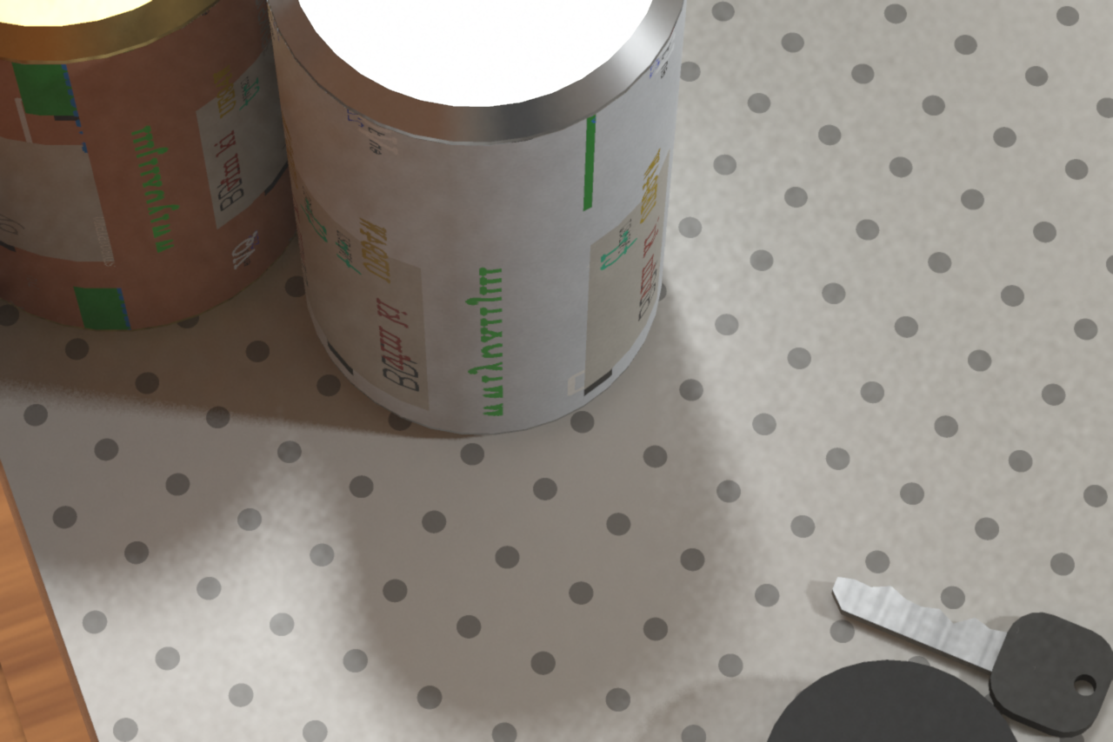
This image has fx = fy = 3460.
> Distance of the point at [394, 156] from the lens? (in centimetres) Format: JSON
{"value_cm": 53.1}
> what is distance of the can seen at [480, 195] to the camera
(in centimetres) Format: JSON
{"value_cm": 53.8}
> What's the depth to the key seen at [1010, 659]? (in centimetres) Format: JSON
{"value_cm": 61.0}
